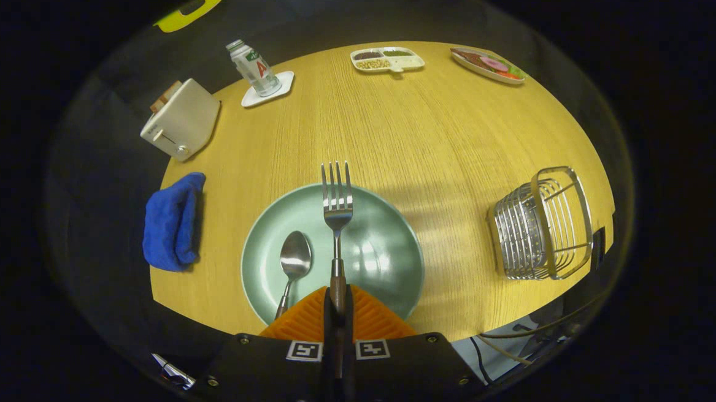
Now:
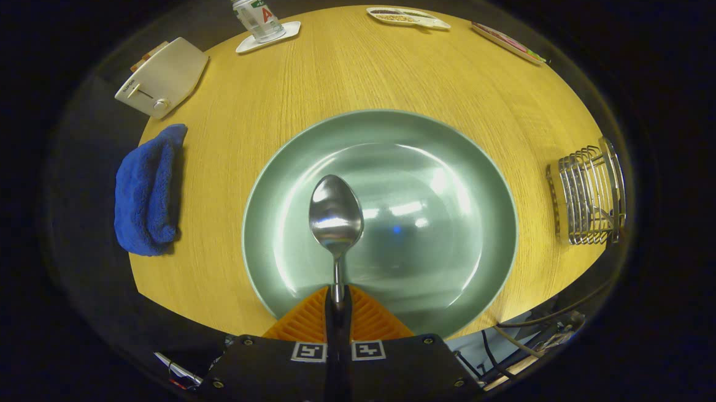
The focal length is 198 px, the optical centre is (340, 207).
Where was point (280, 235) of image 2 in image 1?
[267, 264]
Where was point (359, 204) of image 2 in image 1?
[311, 251]
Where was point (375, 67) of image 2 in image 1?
[342, 134]
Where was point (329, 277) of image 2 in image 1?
[296, 294]
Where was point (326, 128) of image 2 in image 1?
[295, 196]
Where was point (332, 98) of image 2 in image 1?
[306, 167]
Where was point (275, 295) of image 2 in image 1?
[261, 303]
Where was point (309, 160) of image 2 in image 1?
[286, 217]
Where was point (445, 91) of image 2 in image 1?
[395, 151]
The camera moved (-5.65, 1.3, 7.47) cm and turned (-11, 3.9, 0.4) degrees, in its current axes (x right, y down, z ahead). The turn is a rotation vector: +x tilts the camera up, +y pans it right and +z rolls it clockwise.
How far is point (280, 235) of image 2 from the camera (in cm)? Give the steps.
Match in image 1: (267, 264)
Lens distortion: too large to triangulate
Depth ≈ 15.4 cm
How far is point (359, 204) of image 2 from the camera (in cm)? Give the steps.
Match in image 1: (311, 251)
Lens distortion: too large to triangulate
Depth ≈ 14.4 cm
